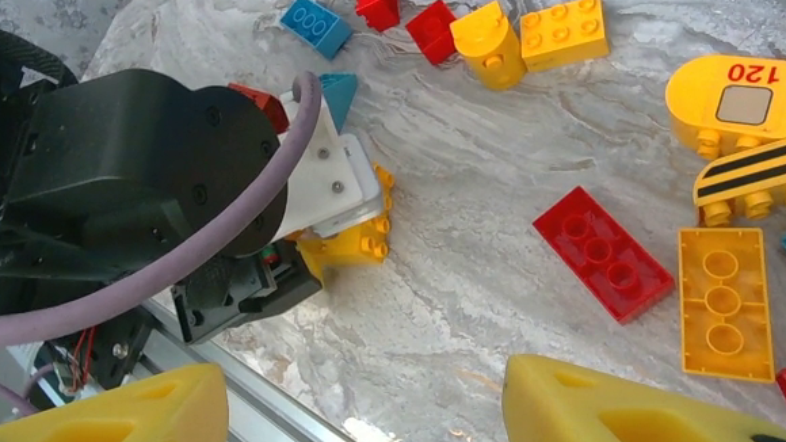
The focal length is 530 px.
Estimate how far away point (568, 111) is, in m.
0.315
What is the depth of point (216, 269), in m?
0.268
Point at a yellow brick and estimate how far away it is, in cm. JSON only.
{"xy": [564, 31], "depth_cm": 31.3}
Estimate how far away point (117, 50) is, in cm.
66.6
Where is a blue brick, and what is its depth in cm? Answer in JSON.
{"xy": [316, 26], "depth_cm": 43.7}
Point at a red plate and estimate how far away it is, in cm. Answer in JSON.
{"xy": [603, 252], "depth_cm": 25.8}
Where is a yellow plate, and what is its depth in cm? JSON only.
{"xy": [724, 303], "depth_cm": 22.4}
